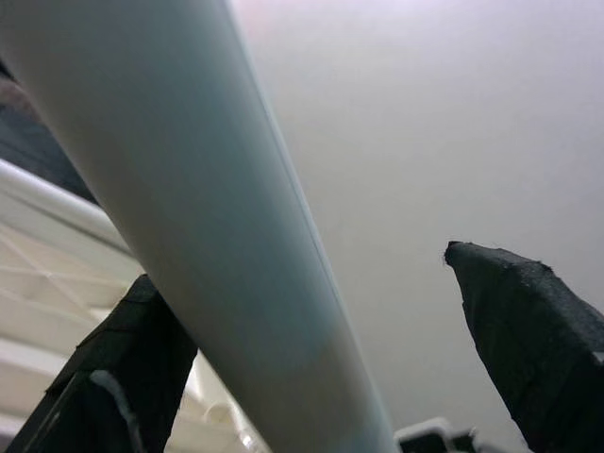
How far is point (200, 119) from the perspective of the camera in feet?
0.197

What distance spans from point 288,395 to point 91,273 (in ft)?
1.376

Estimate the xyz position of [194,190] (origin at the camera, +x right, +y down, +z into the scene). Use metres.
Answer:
(-0.017, -0.006, 0.060)

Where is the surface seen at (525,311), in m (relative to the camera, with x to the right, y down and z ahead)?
(0.041, 0.016, 0.072)

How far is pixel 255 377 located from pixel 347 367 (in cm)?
2.2

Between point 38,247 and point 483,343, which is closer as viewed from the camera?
point 483,343

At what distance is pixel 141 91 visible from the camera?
0.201ft

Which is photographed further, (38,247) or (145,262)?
(38,247)

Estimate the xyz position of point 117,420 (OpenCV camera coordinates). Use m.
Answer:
(-0.031, 0.031, 0.062)

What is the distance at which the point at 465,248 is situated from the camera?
9.7 cm

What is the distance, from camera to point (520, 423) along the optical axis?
0.239 feet

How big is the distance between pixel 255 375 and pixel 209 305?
18 millimetres

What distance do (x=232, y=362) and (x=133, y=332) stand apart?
0.019 metres

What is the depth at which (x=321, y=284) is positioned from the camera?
0.076m

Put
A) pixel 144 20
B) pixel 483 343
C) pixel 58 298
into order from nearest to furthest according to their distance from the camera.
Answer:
1. pixel 144 20
2. pixel 483 343
3. pixel 58 298

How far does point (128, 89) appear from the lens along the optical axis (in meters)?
0.061

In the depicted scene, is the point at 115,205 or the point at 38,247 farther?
the point at 38,247

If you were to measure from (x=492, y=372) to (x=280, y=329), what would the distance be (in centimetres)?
4.7

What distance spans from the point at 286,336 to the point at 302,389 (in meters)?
0.015

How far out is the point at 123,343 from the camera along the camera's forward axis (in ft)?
0.211

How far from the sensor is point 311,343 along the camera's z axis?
0.075 metres

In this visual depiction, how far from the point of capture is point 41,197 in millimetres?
430

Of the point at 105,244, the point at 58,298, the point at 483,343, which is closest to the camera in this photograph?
the point at 483,343
